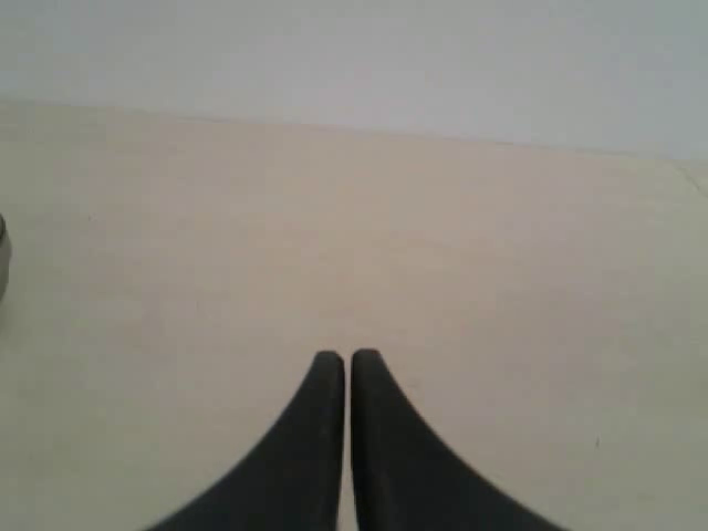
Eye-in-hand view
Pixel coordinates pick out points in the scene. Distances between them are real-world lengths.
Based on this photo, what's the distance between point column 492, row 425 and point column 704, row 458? 4.7 inches
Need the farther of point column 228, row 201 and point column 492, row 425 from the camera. Point column 228, row 201
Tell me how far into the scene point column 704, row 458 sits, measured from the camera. 12.3 inches
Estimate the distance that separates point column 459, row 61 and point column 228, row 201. 12.2 inches
